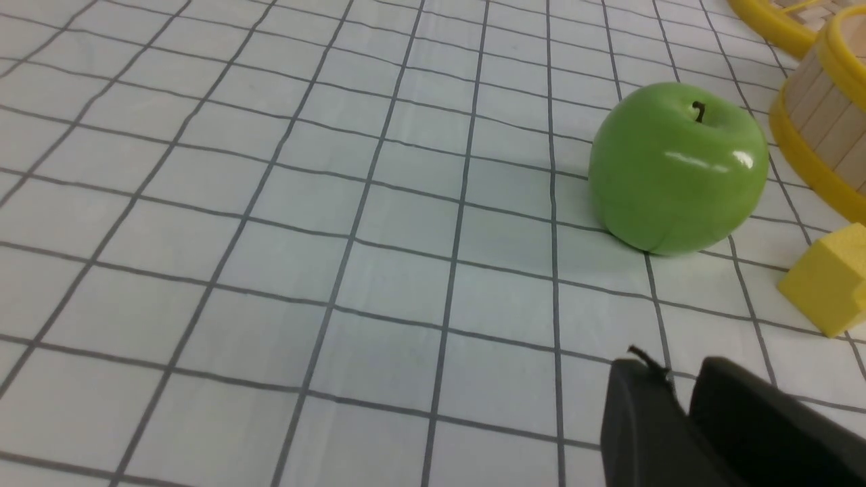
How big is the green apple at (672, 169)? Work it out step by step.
Actual size ≈ 7.6 cm
Endpoints: (597, 132), (752, 210)
Size in pixels = √((752 - 597)² + (210 - 132)²) = 174 px
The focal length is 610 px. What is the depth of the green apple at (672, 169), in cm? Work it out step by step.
Distance from the camera = focal length · actual size / size in pixels = 610 · 7.6 / 174 = 26.6 cm
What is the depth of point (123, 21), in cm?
35.8
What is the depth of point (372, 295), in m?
0.25
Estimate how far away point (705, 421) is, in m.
0.10
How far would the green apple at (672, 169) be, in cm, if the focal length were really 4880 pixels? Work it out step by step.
Distance from the camera = focal length · actual size / size in pixels = 4880 · 7.6 / 174 = 213.1 cm
